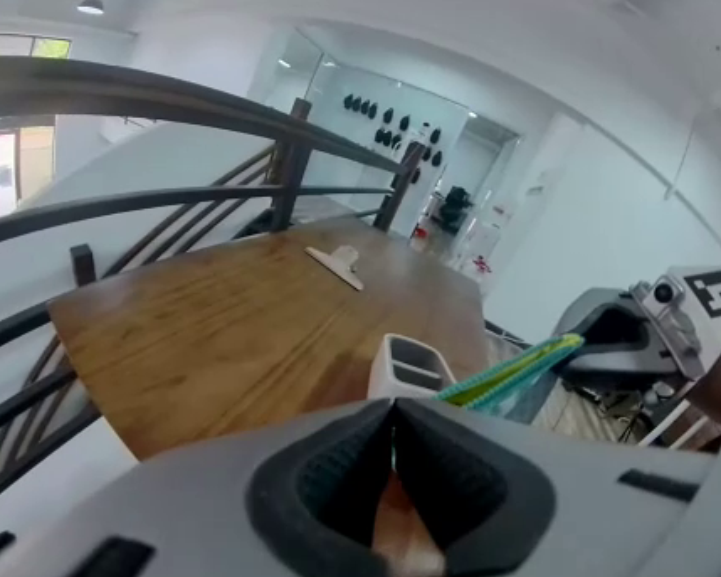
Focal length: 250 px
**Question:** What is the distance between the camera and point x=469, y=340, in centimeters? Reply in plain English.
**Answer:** The z-distance from the camera to point x=469, y=340 is 54.3 centimeters.

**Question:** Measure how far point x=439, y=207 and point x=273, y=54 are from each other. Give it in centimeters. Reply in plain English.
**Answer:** The straight-line distance between point x=439, y=207 and point x=273, y=54 is 494.0 centimeters.

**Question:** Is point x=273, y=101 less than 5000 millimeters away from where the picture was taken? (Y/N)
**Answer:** Y

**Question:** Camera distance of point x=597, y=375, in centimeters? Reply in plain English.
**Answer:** The distance between the lens and point x=597, y=375 is 12.3 centimeters.

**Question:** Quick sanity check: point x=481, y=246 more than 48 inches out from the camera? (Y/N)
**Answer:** Y

